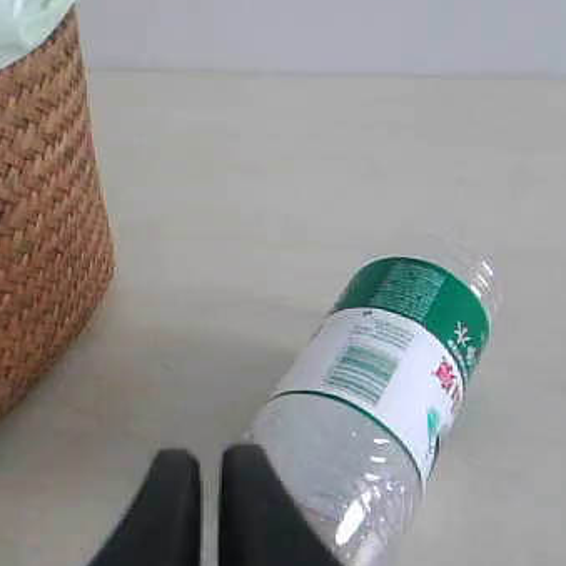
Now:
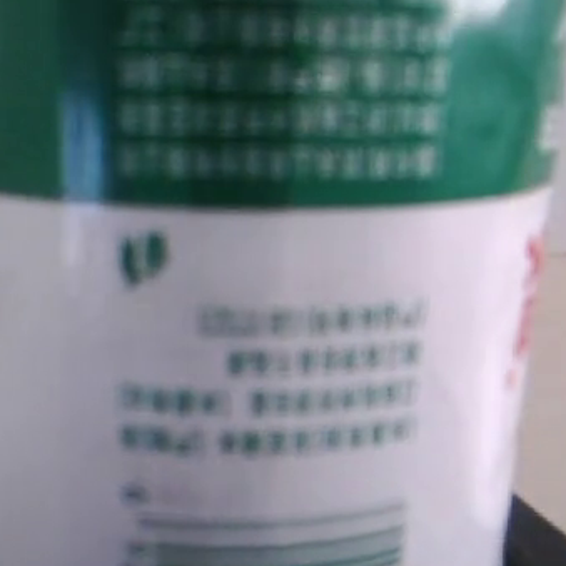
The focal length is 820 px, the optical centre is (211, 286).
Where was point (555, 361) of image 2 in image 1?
out of view
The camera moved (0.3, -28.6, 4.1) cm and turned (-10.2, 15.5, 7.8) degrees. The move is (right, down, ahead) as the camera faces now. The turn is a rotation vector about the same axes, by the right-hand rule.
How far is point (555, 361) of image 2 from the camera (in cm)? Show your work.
Match in image 1: out of view, so can't triangulate
Depth by eye ≈ 54.4 cm
